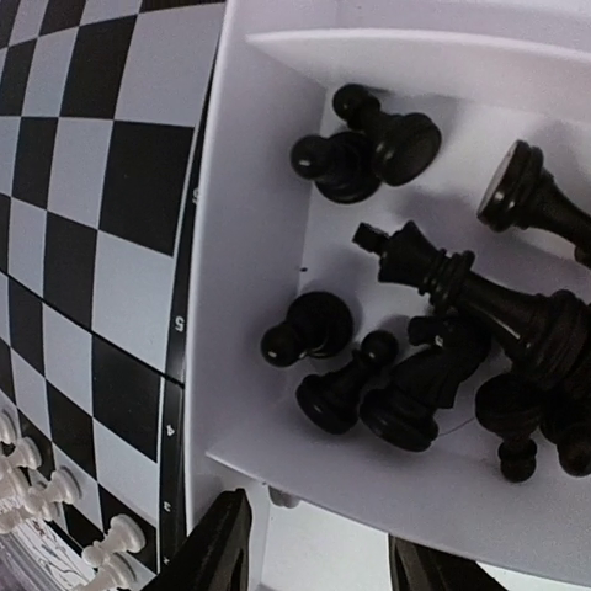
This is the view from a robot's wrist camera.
fingertip distance (the white two-compartment tray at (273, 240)) (mm):
64
the white pawn at (126, 536) sideways correction (mm):
left by 69
Vertical direction from the tool axis to the white pawn at (126, 536) in wrist view:
down
forward reach from the jaw tips to the white pawn at (126, 536) (mm):
14
